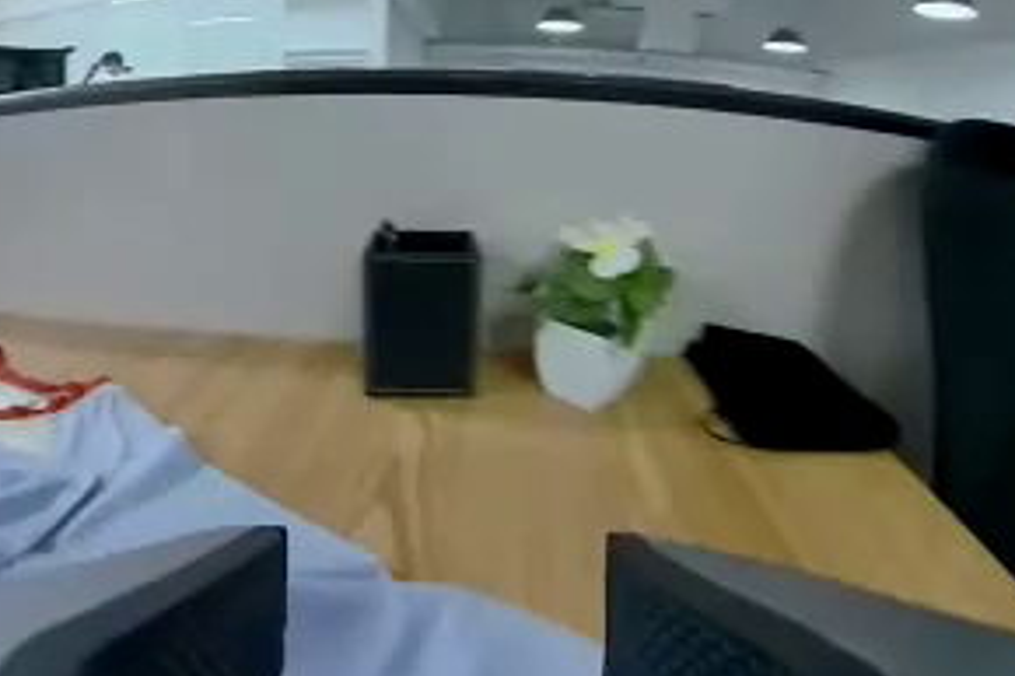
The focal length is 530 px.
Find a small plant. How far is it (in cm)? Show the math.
Location: (607, 278)
Edges: (569, 323), (645, 227)
Size in the image = √((645 − 569)² + (323 − 227)²) = 122 px
Physical size ≈ 8.5 cm
Distance from the camera = focal length × physical size ÷ size in the image = 530 × 8.5 ÷ 122 = 36.9 cm
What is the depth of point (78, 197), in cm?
48.4
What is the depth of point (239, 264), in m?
0.492
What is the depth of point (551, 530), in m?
0.272
